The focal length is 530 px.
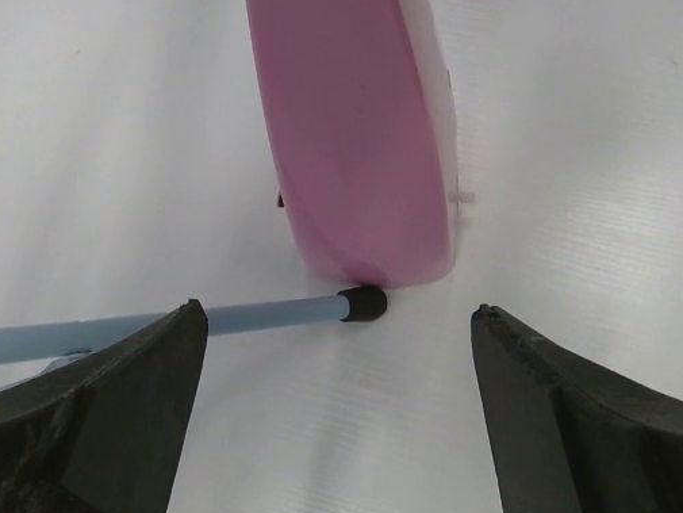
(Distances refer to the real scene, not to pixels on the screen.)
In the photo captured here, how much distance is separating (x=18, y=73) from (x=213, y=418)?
0.28m

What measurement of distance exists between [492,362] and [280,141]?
0.351 feet

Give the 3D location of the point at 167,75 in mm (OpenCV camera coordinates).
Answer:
(-119, -124, 366)

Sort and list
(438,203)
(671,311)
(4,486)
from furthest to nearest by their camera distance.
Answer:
(671,311), (438,203), (4,486)

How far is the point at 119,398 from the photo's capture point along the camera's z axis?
3.91 inches

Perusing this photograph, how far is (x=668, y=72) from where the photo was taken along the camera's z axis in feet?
1.02

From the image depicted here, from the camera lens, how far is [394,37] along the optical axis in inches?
5.77

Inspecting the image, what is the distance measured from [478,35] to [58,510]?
340 mm

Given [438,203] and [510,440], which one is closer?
[510,440]

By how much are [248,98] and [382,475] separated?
0.813 ft

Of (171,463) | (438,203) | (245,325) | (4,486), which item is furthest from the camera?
(245,325)

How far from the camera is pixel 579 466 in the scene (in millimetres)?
78

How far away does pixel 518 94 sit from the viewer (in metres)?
0.32

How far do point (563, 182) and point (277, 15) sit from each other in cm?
22.4

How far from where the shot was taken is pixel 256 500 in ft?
0.97

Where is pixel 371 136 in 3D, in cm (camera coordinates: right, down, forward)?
(1.0, -4.2, 18.4)

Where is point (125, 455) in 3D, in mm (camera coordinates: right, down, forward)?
(-41, 38, 102)

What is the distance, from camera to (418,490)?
0.28 meters

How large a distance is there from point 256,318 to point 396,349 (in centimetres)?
8.9

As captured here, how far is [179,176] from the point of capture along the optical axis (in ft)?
1.14

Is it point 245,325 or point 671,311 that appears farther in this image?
point 671,311

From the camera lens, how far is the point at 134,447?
106 mm
